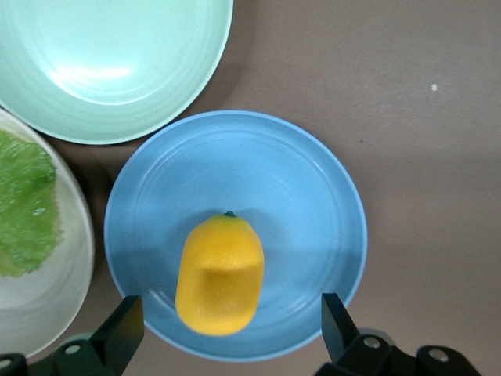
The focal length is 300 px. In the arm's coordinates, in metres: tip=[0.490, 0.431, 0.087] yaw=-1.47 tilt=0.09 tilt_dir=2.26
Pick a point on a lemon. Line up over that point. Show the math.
Lemon: pixel (221, 269)
Where the gripper would land: (237, 278)
Error right in the image ≈ -0.009 m
Error up in the image ≈ 0.006 m
Image right, in the arm's axes = (cos(yaw), sin(yaw)) = (cos(-1.47), sin(-1.47)) = (0.101, -0.995)
Image up, in the arm's axes = (-sin(yaw), cos(yaw)) = (0.995, 0.101)
Move = error right × image right + error up × image up = -0.009 × (0.101, -0.995) + 0.006 × (0.995, 0.101) = (0.005, 0.010) m
New position = tip + move = (0.490, 0.431) + (0.005, 0.010) = (0.495, 0.441) m
Length of the move = √(0.005² + 0.010²) = 0.011 m
Lined up before moving (within 0.02 m)? 0.011 < 0.02, so yes
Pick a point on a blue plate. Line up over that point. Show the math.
Blue plate: pixel (253, 164)
Where the gripper would land: (237, 278)
Error right in the image ≈ 0.008 m
Error up in the image ≈ 0.067 m
Image right, in the arm's axes = (cos(yaw), sin(yaw)) = (cos(-1.47), sin(-1.47)) = (0.101, -0.995)
Image up, in the arm's axes = (-sin(yaw), cos(yaw)) = (0.995, 0.101)
Move = error right × image right + error up × image up = 0.008 × (0.101, -0.995) + 0.067 × (0.995, 0.101) = (0.067, -0.001) m
New position = tip + move = (0.490, 0.431) + (0.067, -0.001) = (0.557, 0.430) m
Length of the move = √(0.067² + (-0.001)²) = 0.067 m
Lined up before moving (within 0.02 m)? 0.067 ≥ 0.02, so no
